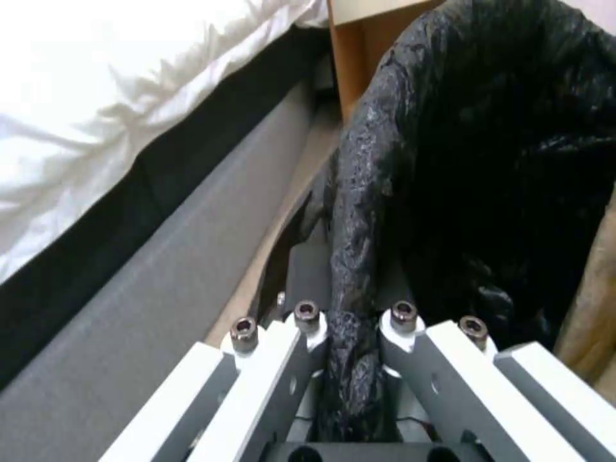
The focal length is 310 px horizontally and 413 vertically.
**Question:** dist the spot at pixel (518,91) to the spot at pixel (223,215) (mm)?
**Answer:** approx. 582 millimeters

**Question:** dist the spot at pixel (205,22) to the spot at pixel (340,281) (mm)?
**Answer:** approx. 577 millimeters

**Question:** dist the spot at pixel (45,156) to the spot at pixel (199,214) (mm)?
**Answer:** approx. 268 millimeters

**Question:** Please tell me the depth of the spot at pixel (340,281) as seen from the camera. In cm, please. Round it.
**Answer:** approx. 10 centimeters

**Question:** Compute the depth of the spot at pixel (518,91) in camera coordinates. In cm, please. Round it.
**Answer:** approx. 16 centimeters

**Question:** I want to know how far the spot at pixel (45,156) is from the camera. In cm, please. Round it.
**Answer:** approx. 36 centimeters

